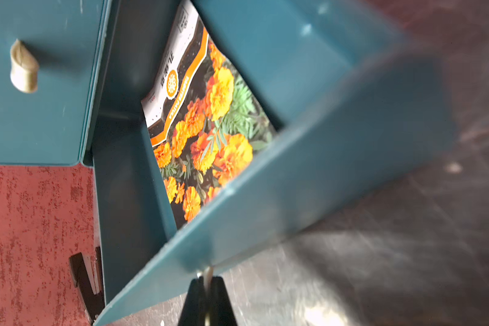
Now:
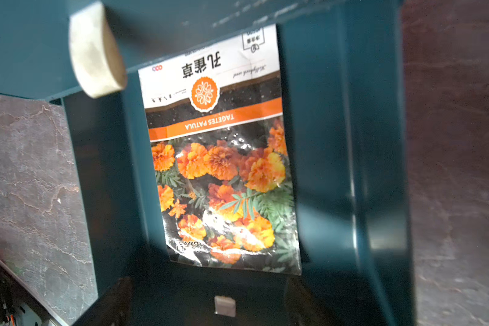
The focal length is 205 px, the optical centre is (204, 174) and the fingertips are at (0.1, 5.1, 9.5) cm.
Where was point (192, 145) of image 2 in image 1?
[176, 127]
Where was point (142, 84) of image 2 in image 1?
[145, 117]
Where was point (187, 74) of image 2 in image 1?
[163, 83]
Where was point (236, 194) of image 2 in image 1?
[209, 135]
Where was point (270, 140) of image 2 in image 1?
[214, 65]
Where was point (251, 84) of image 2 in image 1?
[190, 44]
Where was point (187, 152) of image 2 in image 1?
[175, 136]
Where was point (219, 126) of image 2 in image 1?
[184, 94]
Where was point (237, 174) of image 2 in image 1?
[204, 118]
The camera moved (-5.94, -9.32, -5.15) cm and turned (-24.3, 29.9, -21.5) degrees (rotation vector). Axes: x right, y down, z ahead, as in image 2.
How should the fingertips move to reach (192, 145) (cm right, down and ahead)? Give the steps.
Same point in image 1: (176, 127)
Lens distortion: small
Corrected for the turn = (176, 127) rotated by (24.3, -29.9, 21.5) degrees = (75, -50)
Shift in y = -50 - 145 = -195 px
Pixels from centre = -50 - 174 = -224 px
Depth = (focal length · move down - pixels from centre · move ahead) / shift = (205 · (-9.32) - (-224) · (-5.15)) / (-195) = (-1910.6 - 1153.6) / (-195) = -3064.2 / (-195) = 15.7 cm
Right of the camera ≈ -1.0 cm
Down from the camera ≈ -2.0 cm
From the fingertips = (right, down, depth) - fingertips = (-1.0, -2.0, 15.7) - (0.1, 5.1, 9.5) = (-1.1, -7.1, 6.2) cm
If I closed now, would that point be between the fingertips? no
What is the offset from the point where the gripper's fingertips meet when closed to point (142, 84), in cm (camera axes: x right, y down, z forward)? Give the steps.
Same point in image 1: (145, 117)
Lens distortion: small
Corrected for the turn = (145, 117) rotated by (24.3, -29.9, 21.5) degrees = (15, -118)
Shift in y = -118 - 84 = -202 px
Pixels from centre = -118 - 174 = -292 px
Depth = (focal length · move down - pixels from centre · move ahead) / shift = (205 · (-9.32) - (-292) · (-5.15)) / (-202) = (-1910.6 - 1503.8) / (-202) = -3414.4 / (-202) = 16.9 cm
Right of the camera ≈ -5.1 cm
Down from the camera ≈ -6.9 cm
From the fingertips = (right, down, depth) - fingertips = (-5.1, -6.9, 16.9) - (0.1, 5.1, 9.5) = (-5.2, -12.0, 7.4) cm
If I closed now, would that point be between the fingertips? no
